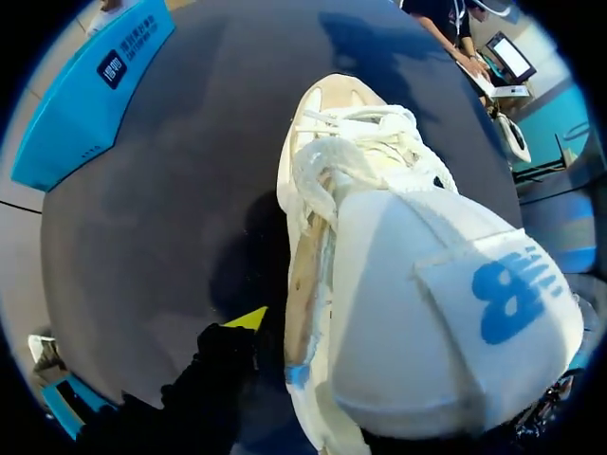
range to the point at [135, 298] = 14.7 centimetres.
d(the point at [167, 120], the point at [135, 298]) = 20.1 centimetres.
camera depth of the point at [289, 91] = 18.0 centimetres.
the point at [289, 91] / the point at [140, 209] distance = 20.3 centimetres.
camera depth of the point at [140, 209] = 15.7 centimetres.
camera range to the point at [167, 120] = 16.8 centimetres.
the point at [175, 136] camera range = 16.7 centimetres.
